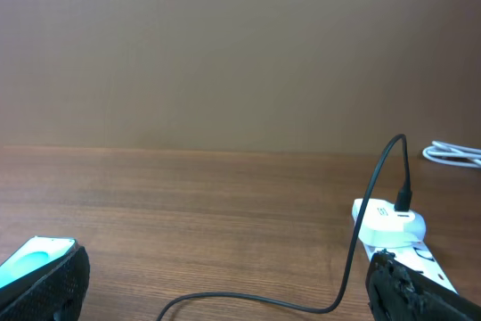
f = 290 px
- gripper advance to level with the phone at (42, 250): 208 mm
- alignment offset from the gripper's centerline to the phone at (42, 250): left by 237 mm, down by 183 mm
